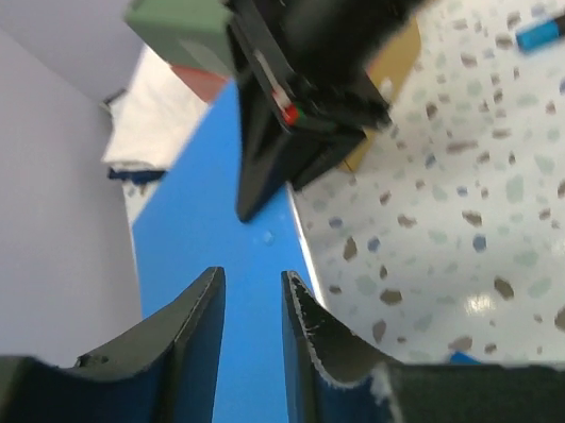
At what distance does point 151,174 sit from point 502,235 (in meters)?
0.467

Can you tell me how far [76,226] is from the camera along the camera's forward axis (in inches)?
22.05

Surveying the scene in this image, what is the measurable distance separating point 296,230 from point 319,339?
141 mm

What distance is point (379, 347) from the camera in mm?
391

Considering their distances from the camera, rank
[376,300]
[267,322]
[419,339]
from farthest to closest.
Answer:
[376,300], [419,339], [267,322]

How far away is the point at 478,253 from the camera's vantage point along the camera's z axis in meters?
0.386

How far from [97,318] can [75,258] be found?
83mm

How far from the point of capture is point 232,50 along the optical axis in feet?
0.801

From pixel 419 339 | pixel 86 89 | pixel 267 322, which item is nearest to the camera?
pixel 267 322

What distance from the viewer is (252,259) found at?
0.813 ft

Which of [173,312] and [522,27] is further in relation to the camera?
[522,27]

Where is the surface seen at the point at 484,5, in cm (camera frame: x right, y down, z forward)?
(24.3, -24.7, 49.4)

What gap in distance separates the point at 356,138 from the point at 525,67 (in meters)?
0.326

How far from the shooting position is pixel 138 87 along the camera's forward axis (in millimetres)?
658

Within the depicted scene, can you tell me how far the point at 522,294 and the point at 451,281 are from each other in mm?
58

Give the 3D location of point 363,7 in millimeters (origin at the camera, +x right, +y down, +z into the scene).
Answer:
(36, -91, 184)

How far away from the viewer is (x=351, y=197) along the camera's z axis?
469mm

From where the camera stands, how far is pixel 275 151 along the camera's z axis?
0.701 ft

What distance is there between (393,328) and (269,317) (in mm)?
204

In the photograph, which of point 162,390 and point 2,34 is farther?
point 2,34

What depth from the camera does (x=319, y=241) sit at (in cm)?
46.4

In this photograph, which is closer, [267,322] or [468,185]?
[267,322]

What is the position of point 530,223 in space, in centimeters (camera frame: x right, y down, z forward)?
(22.4, 1.1, 37.7)
